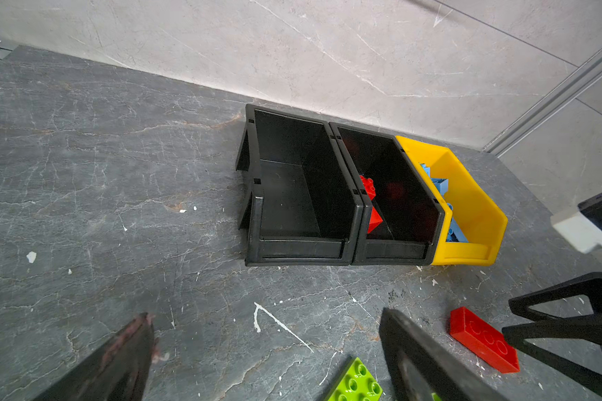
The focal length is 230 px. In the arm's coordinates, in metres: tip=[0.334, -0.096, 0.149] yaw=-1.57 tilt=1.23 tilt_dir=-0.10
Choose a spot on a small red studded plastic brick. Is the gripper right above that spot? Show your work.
Small red studded plastic brick: at (474, 333)
Spot straight below the gripper: (223, 382)
Gap right in the image ≈ 0.276 m
Gap up in the image ≈ 0.045 m
Image right, in the arm's axes = (cos(yaw), sin(yaw)) = (cos(-1.57), sin(-1.57)) = (0.001, -1.000)
Image up, in the arm's axes = (-sin(yaw), cos(yaw)) = (1.000, 0.001)
Move = gap right × image right + gap up × image up = 0.276 × (0.001, -1.000) + 0.045 × (1.000, 0.001) = (0.045, -0.276) m
New position = tip + move = (0.334, -0.096) + (0.045, -0.276) = (0.379, -0.372) m
Length of the move = √(0.045² + (-0.276)²) = 0.280 m
Lined up (within 0.02 m)? 0.280 ≥ 0.02, so no
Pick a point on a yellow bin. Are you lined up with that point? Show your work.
Yellow bin: at (481, 219)
Spot straight below the gripper: (223, 382)
Gap right in the image ≈ 0.349 m
Gap up in the image ≈ 0.180 m
Image right, in the arm's axes = (cos(yaw), sin(yaw)) = (cos(-1.57), sin(-1.57)) = (0.001, -1.000)
Image up, in the arm's axes = (-sin(yaw), cos(yaw)) = (1.000, 0.001)
Move = gap right × image right + gap up × image up = 0.349 × (0.001, -1.000) + 0.180 × (1.000, 0.001) = (0.180, -0.349) m
New position = tip + move = (0.334, -0.096) + (0.180, -0.349) = (0.514, -0.445) m
Length of the move = √(0.180² + (-0.349)²) = 0.393 m
Lined up (within 0.02 m)? 0.393 ≥ 0.02, so no
